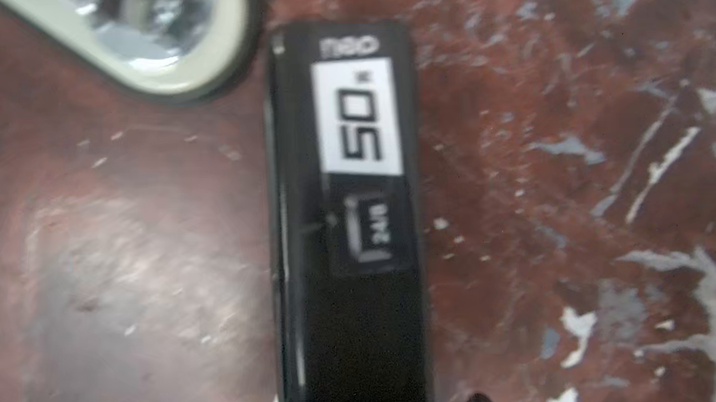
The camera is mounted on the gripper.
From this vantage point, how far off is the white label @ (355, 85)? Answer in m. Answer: Approximately 0.086 m.
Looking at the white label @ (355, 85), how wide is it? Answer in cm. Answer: Around 1.6 cm, I'd say.
